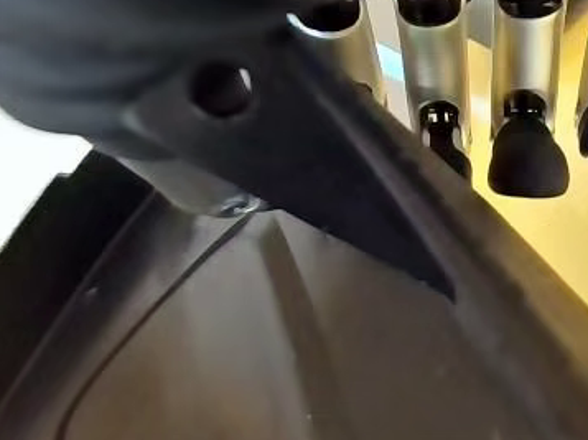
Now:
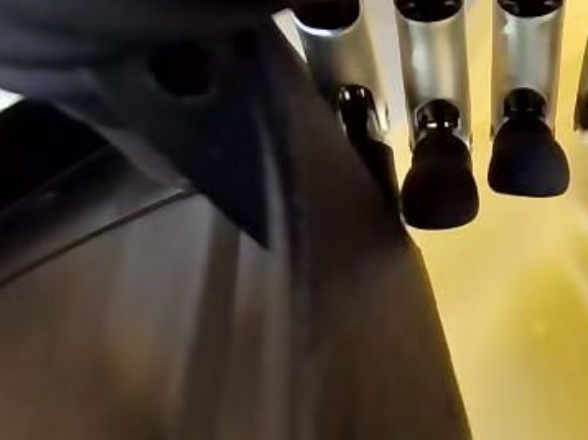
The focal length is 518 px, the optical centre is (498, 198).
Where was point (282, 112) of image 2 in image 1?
on the gripper
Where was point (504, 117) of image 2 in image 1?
on the gripper
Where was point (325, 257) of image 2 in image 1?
on the gripper
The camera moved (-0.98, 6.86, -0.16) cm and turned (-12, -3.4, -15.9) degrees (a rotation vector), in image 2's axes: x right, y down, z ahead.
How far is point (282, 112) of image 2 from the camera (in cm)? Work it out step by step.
In image 1: it moves with the camera, so can't triangulate
Estimated depth: about 7.0 cm
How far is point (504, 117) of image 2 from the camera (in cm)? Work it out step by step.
In image 1: it moves with the camera, so can't triangulate
Estimated depth: about 11.9 cm
